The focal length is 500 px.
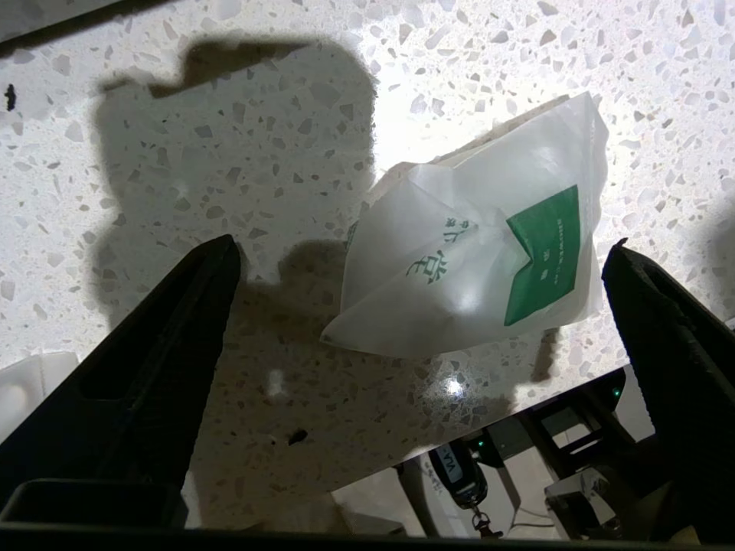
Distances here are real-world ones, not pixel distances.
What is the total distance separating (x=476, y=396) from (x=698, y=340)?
0.276 feet

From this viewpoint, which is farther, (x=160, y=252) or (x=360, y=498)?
(x=360, y=498)

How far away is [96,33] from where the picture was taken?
0.122 metres

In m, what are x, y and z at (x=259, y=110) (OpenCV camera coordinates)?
(-0.028, -0.043, 0.131)

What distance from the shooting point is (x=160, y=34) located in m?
0.125

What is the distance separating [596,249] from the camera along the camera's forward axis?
152 millimetres

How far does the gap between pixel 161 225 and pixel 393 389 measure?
0.274 feet

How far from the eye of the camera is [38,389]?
0.451ft

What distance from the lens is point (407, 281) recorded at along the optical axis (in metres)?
0.120

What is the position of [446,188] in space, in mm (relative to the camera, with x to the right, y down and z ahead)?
(20, -21, 121)

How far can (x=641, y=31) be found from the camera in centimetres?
13.5

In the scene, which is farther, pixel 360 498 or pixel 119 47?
pixel 360 498

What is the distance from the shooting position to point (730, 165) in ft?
0.487

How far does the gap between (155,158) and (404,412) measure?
10.4 cm

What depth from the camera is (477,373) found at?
159 mm

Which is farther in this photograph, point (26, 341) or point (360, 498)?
point (360, 498)

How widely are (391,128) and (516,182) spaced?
0.038 m

